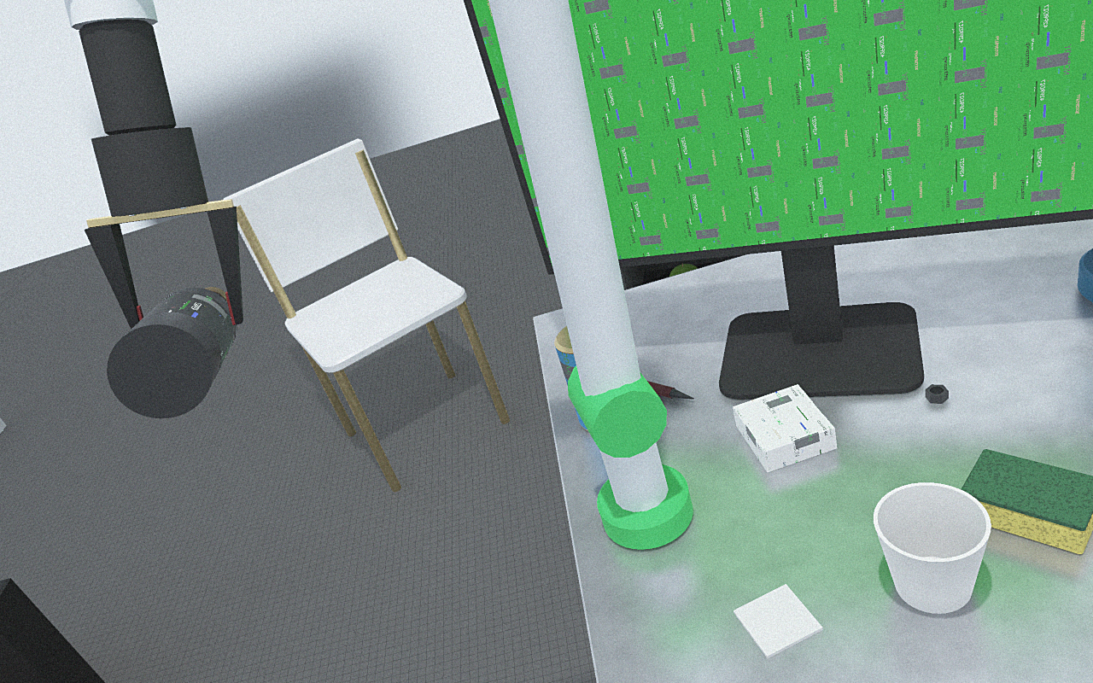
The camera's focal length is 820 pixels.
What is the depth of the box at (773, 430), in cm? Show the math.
Actual span ≈ 8.2 cm
Endpoints: (746, 440), (822, 414)
Span in pixels = √((822 − 746)² + (440 − 414)²) = 80 px
Depth = focal length × actual span ÷ span in pixels = 820 × 8.2 ÷ 80 = 84.0 cm
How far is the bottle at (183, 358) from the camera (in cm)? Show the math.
Actual span ≈ 5.8 cm
Endpoints: (145, 317), (209, 386)
Span in pixels = √((209 − 145)² + (386 − 317)²) = 94 px
Depth = focal length × actual span ÷ span in pixels = 820 × 5.8 ÷ 94 = 50.6 cm
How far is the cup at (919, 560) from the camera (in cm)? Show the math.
Actual span ≈ 9.9 cm
Endpoints: (907, 603), (943, 484)
Span in pixels = √((943 − 907)² + (603 − 484)²) = 124 px
Depth = focal length × actual span ÷ span in pixels = 820 × 9.9 ÷ 124 = 65.5 cm
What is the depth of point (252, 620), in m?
2.082
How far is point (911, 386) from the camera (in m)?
0.870
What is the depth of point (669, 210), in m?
0.915
